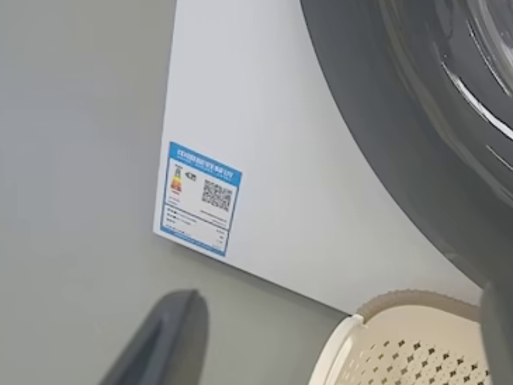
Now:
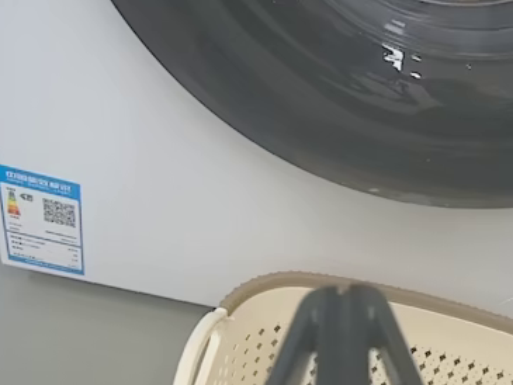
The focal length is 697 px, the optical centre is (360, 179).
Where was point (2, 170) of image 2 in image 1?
[175, 148]
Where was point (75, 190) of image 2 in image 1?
[236, 177]
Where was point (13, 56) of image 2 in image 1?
[207, 46]
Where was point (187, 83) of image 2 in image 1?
[368, 97]
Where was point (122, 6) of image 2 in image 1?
[324, 17]
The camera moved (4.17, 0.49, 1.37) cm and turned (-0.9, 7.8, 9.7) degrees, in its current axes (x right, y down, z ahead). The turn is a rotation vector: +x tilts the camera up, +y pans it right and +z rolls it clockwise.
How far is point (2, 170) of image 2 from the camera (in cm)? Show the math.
Same point in image 1: (175, 148)
Lens distortion: small
Corrected for the turn = (175, 148) rotated by (0.9, -7.8, -9.7) degrees = (66, 177)
Shift in x = 66 - 2 = 64 px
Pixels from centre = 66 - 360 = -294 px
Depth = (focal length × move right - pixels from centre × move ahead) / shift = (697 × 4.17 - (-294) × 1.37) / 64 = (2906.49 - (-402.78)) / 64 = 3309.27 / 64 = 51.7 cm
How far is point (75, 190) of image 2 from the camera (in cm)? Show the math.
Same point in image 1: (236, 177)
Lens distortion: small
Corrected for the turn = (236, 177) rotated by (0.9, -7.8, -9.7) degrees = (136, 196)
Shift in x = 136 - 75 = 61 px
Pixels from centre = 136 - 360 = -224 px
Depth = (focal length × move right - pixels from centre × move ahead) / shift = (697 × 4.17 - (-224) × 1.37) / 61 = (2906.49 - (-306.88)) / 61 = 3213.37 / 61 = 52.7 cm
